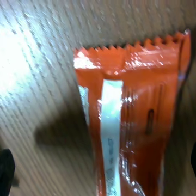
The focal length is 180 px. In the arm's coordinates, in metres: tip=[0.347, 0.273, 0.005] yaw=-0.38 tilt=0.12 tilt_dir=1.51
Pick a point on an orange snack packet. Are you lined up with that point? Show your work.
Orange snack packet: pixel (135, 117)
Going straight down, the gripper lands at: (97, 161)
Offset right in the image ≈ 0.017 m
Offset up in the image ≈ 0.027 m
Image right, in the arm's axes = (cos(yaw), sin(yaw)) = (cos(-0.38), sin(-0.38)) = (0.929, -0.371)
Image up, in the arm's axes = (-sin(yaw), cos(yaw)) = (0.371, 0.929)
Move = offset right × image right + offset up × image up = 0.017 × (0.929, -0.371) + 0.027 × (0.371, 0.929) = (0.026, 0.019) m
New position = tip + move = (0.347, 0.273) + (0.026, 0.019) = (0.373, 0.292) m
Length of the move = √(0.026² + 0.019²) = 0.032 m
Lined up (within 0.02 m)? 0.032 ≥ 0.02, so no
